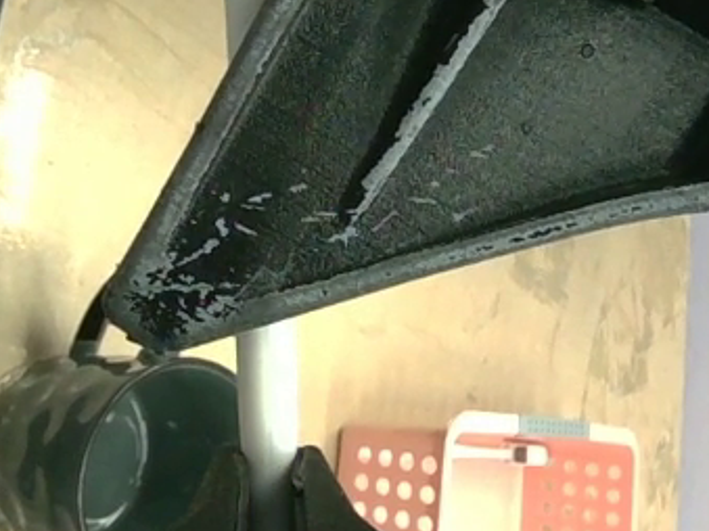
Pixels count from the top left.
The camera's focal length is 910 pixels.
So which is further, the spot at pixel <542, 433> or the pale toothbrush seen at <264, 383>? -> the spot at pixel <542, 433>
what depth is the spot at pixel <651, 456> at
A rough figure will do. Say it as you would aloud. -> eighty-two centimetres
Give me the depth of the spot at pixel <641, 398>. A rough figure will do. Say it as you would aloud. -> eighty centimetres
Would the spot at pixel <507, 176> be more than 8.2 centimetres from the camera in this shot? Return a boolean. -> true
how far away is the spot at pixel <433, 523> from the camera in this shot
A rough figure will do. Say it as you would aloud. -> forty-six centimetres
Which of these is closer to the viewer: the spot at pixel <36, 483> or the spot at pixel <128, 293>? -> the spot at pixel <128, 293>
